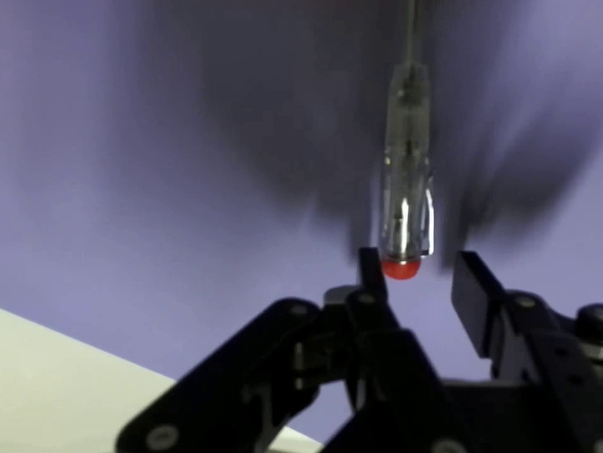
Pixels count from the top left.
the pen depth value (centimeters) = 16
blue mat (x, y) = x=226, y=264
